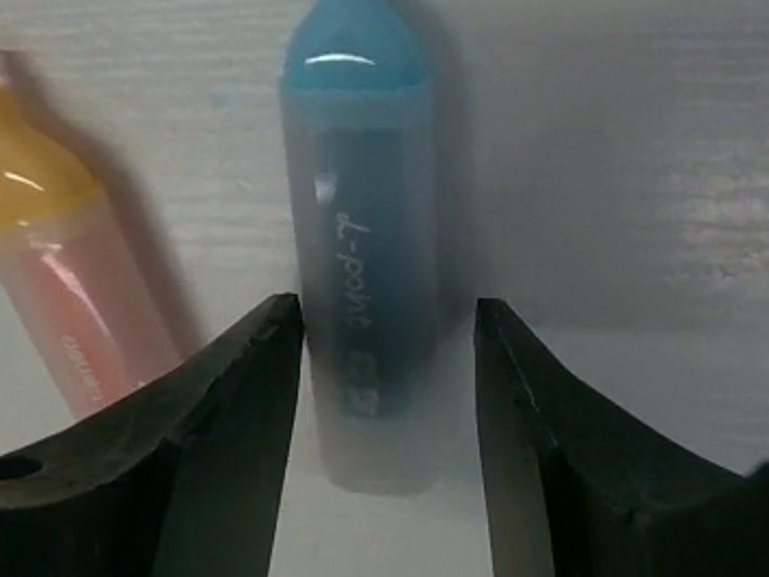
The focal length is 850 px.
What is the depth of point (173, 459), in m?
0.078
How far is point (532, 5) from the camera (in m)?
0.130
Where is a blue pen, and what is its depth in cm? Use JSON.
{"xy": [357, 85], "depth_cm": 12.7}
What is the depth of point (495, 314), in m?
0.131
